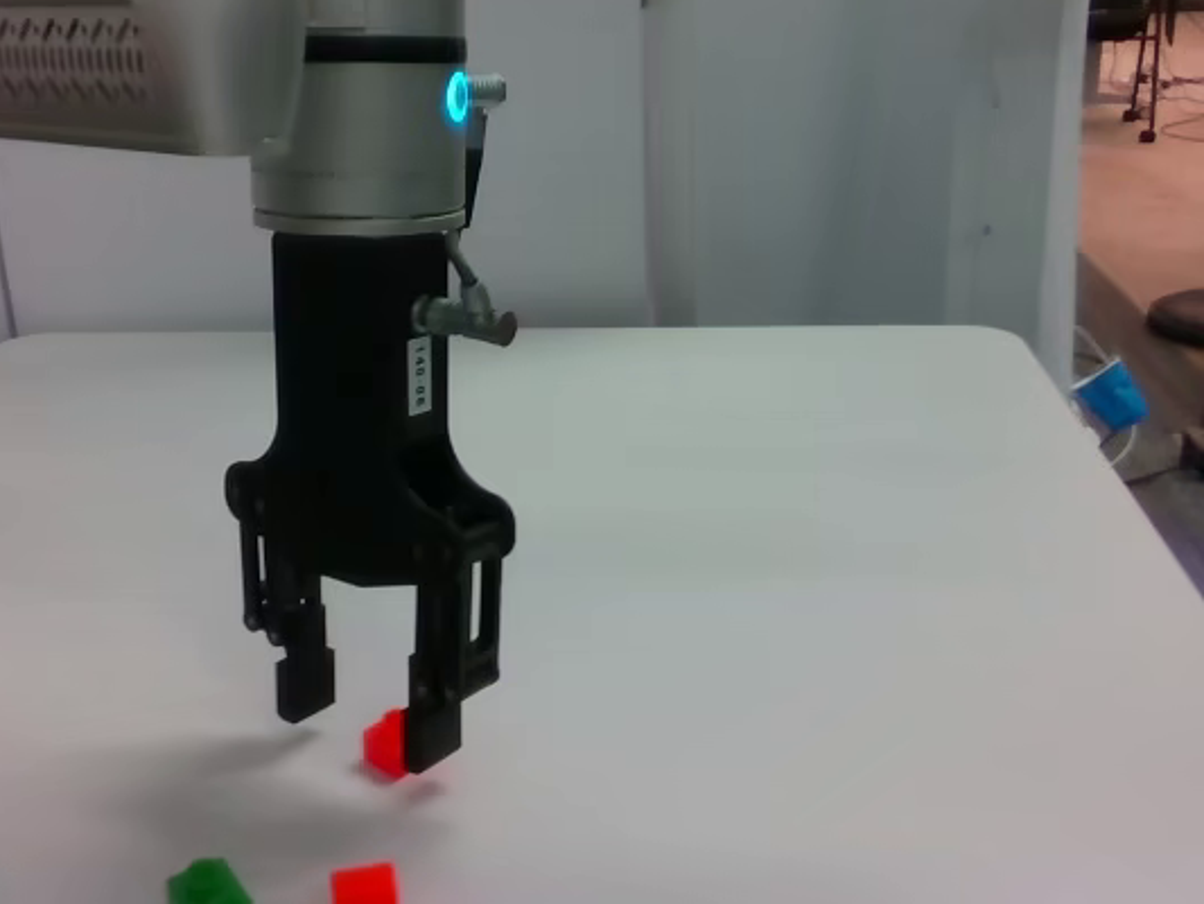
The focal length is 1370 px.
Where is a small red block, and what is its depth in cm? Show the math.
Location: (387, 742)
Edge pixels: (383, 715), (385, 778)
Span in pixels = √((385 − 383)² + (778 − 715)²) = 63 px
True span ≈ 1.8 cm
Distance from the camera = focal length × true span ÷ span in pixels = 1370 × 1.8 ÷ 63 = 39.1 cm
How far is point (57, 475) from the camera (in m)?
0.621
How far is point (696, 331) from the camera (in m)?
0.764
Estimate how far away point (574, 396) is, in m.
0.677
